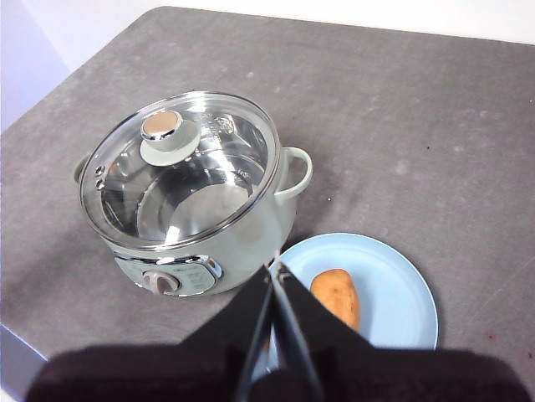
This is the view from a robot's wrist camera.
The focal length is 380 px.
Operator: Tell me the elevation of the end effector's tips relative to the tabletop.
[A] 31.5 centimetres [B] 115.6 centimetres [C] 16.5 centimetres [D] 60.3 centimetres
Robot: A
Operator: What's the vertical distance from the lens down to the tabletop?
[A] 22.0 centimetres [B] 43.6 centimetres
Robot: B
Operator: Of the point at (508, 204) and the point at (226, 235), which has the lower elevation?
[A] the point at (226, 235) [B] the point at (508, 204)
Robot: B
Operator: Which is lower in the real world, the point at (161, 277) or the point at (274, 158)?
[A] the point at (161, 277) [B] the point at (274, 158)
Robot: A
